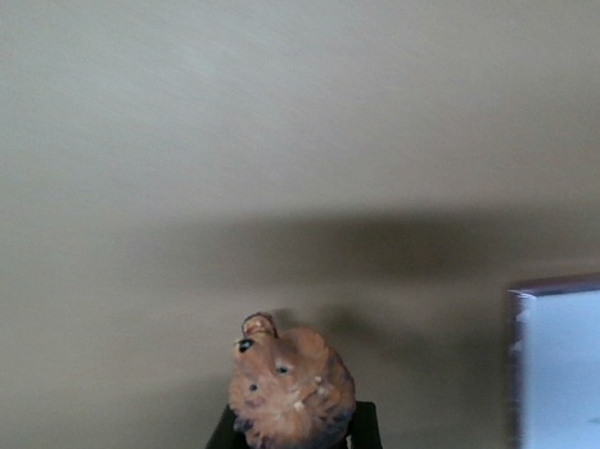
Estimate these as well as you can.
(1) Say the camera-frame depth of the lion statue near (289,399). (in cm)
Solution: The camera's distance to the lion statue near (289,399) comes out to 12.9cm.
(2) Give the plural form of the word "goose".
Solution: geese
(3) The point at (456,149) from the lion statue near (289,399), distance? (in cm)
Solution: Measured point to point, the point at (456,149) and the lion statue near (289,399) are 11.9cm apart.
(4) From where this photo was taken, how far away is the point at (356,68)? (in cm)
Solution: From the lens, the point at (356,68) is about 19.1cm away.
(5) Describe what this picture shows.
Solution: A small orange-brown animal figurine sits at the black gripper in front of a plain beige-grey surface, with part of a pale, dark-edged rectangular object at the right.
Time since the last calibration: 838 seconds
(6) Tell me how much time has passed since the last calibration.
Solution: It has been 838 seconds since the last calibration.
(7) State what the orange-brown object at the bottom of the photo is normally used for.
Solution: decoration or display
